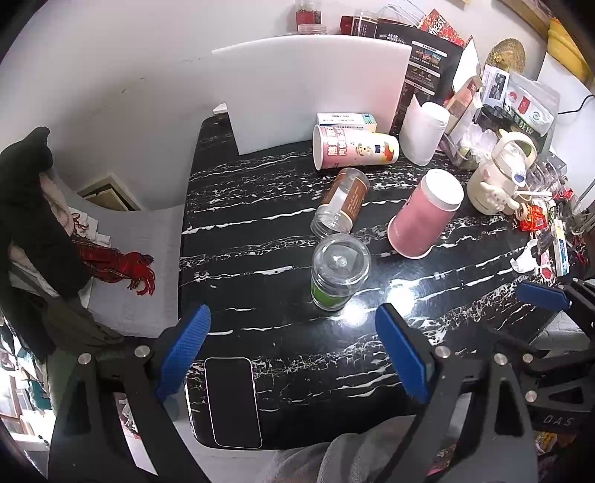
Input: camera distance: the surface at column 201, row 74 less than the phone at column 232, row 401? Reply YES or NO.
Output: NO
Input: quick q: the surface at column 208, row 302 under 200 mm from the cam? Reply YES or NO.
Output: NO
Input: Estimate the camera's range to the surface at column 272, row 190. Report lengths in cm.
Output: 42.4
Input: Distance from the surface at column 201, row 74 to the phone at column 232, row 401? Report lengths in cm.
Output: 71.4
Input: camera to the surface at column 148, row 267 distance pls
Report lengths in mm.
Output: 672
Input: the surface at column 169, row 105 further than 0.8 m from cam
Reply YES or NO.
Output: NO
